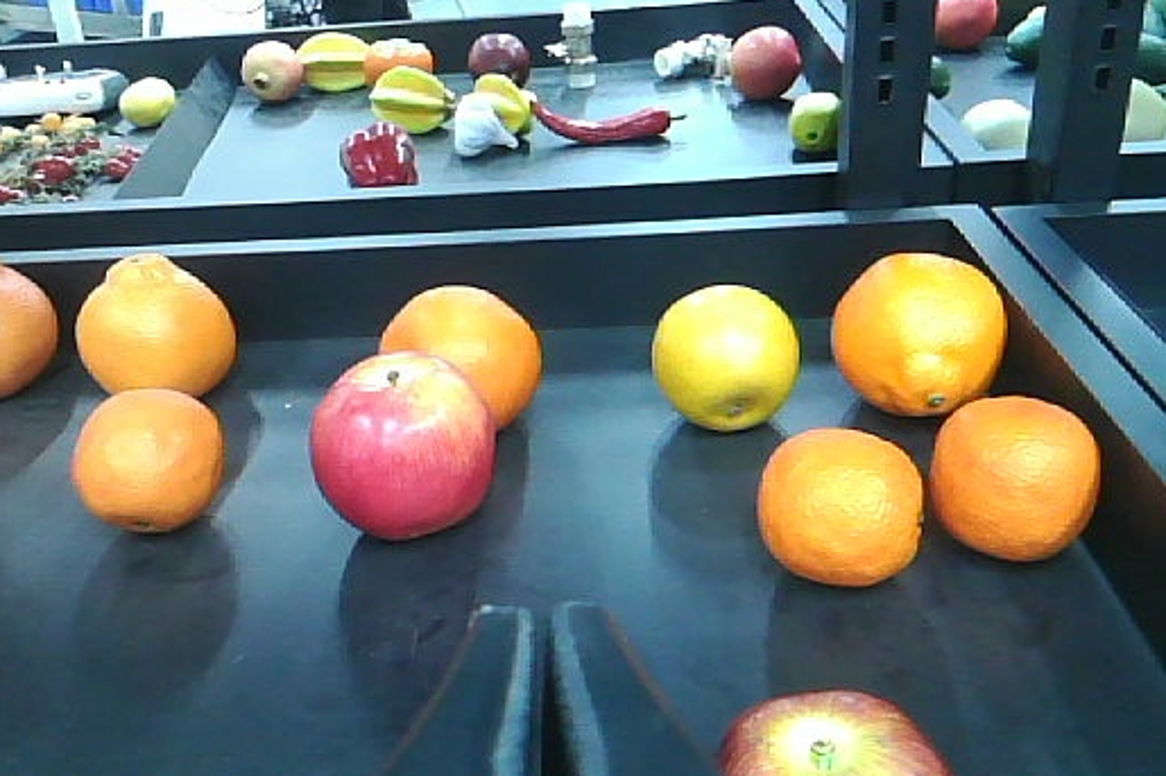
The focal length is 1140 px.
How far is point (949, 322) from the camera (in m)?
0.62
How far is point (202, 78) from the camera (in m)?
1.45
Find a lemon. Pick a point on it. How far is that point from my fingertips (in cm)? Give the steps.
Where the fingertips would meet: pixel (536, 703), depth ≈ 12.0 cm
Lemon: pixel (725, 342), depth ≈ 63.0 cm
Ahead = object depth - fingertip depth = 63.0 - 12.0 = 51.0 cm
Right of the fingertips ≈ 10.5 cm
Down from the fingertips ≈ -7.2 cm
Total distance = √(ahead² + right² + down²) = √(51.0² + 10.5² + (-7.2)²) = 52.6 cm
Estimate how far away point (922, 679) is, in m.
0.48
